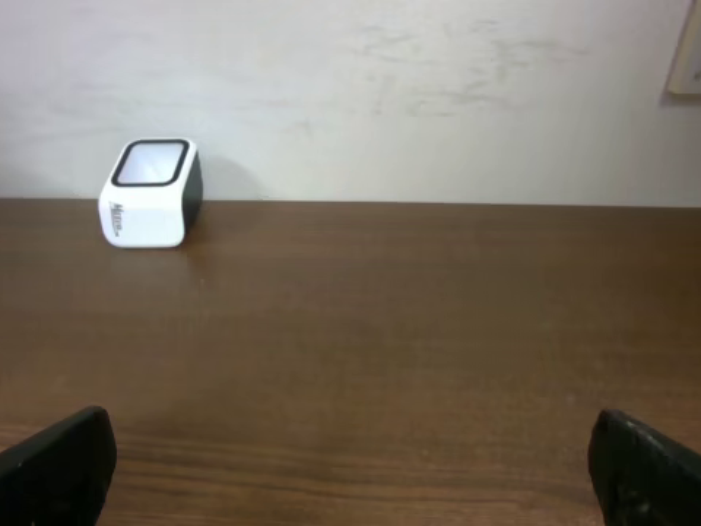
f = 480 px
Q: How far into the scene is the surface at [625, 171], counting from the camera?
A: 60 centimeters
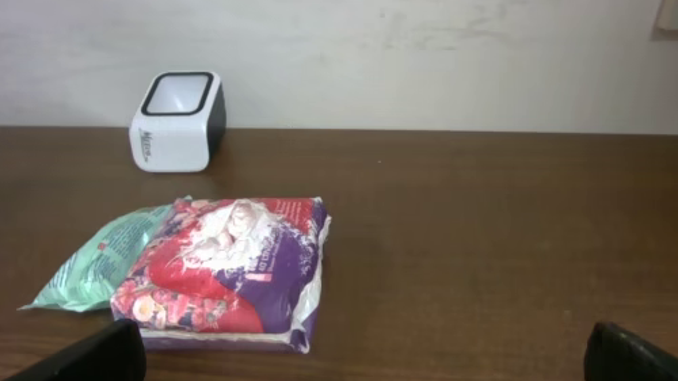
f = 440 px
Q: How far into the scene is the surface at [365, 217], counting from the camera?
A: 44 centimeters
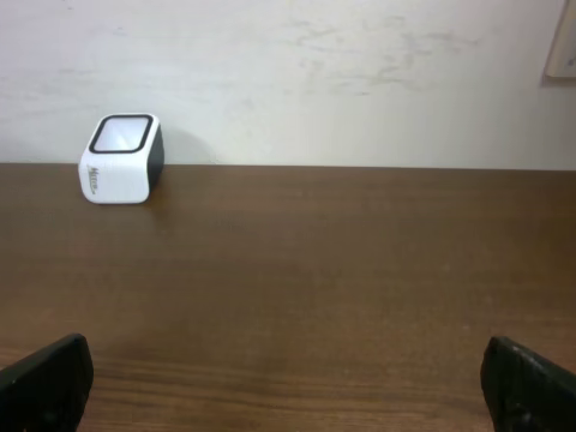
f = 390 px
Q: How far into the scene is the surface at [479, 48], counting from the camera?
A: 54 centimeters
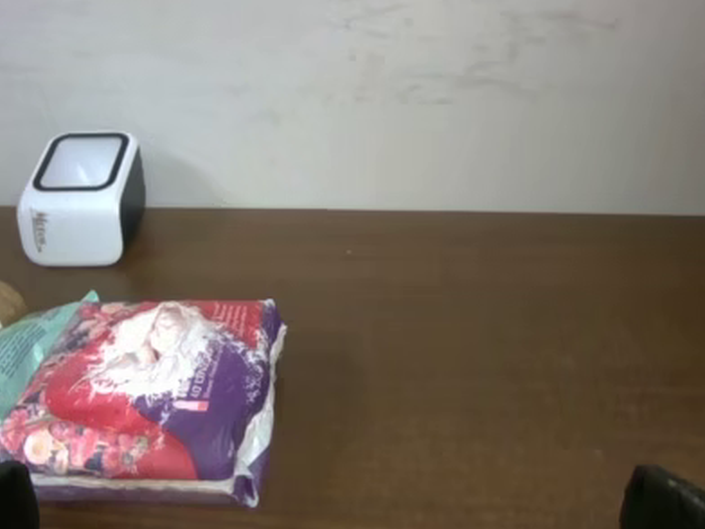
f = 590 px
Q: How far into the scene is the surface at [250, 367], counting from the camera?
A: 30 centimeters
